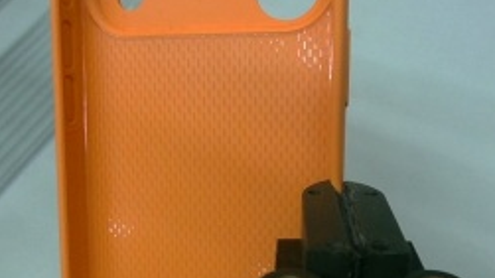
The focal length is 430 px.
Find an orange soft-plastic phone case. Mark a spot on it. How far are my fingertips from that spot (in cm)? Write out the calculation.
Where the fingertips would meet: pixel (337, 215), depth ~ 11.2 cm
Orange soft-plastic phone case: pixel (200, 83), depth ~ 9.8 cm
Forward = object depth - fingertip depth = 9.8 - 11.2 = -1.4 cm
Right of the fingertips ~ -3.2 cm
Down from the fingertips ~ -3.1 cm
Distance = sqrt(forward**2 + right**2 + down**2) = sqrt((-1.4)**2 + (-3.2)**2 + (-3.1)**2) = 4.7 cm
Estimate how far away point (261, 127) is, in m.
0.097
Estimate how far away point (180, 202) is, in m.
0.102
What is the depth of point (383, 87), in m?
0.235
